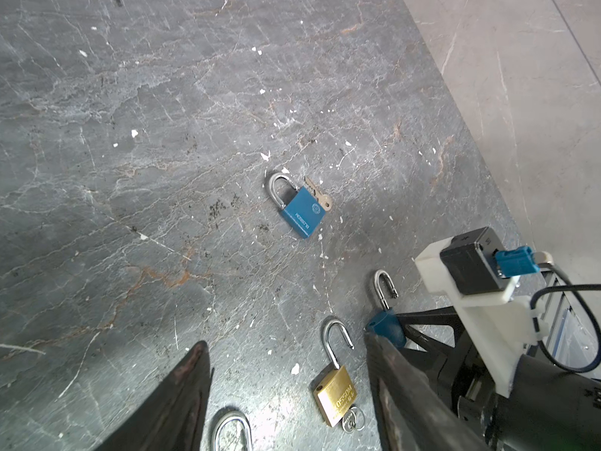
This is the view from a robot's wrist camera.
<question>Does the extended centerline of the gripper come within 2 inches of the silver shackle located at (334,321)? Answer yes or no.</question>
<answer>No.</answer>
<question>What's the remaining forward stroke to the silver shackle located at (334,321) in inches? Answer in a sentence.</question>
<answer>Along where the gripper points, the separation between its tips and the silver shackle located at (334,321) is 4 inches.</answer>
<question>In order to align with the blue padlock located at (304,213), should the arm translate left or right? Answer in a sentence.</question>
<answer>The side of the gripper that the blue padlock located at (304,213) is on is the right.</answer>
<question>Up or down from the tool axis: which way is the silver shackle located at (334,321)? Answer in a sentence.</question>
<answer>To aim directly at the silver shackle located at (334,321), the end effector must shift, in its own frame, down.</answer>
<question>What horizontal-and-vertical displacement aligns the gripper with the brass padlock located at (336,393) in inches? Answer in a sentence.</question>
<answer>You point straight at the brass padlock located at (336,393) after moving 2 inches to the right and 5 inches down.</answer>
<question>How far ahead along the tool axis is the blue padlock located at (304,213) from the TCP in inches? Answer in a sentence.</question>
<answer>The gripper's remaining advance to be level with the blue padlock located at (304,213) is 6 inches.</answer>
